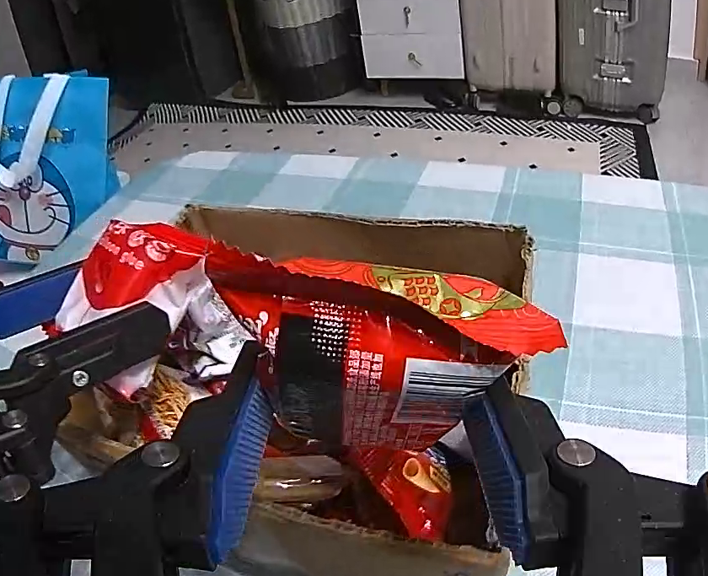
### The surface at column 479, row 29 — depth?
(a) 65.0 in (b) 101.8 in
(a) 65.0 in

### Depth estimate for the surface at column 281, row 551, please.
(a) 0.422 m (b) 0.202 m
(b) 0.202 m

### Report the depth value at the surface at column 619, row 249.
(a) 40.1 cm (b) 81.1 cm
(a) 40.1 cm

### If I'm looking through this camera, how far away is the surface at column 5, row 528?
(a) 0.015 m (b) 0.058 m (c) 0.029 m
(b) 0.058 m

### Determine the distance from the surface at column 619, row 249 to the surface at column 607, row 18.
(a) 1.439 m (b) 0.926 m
(a) 1.439 m

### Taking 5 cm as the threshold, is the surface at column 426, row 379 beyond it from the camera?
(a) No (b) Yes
(b) Yes

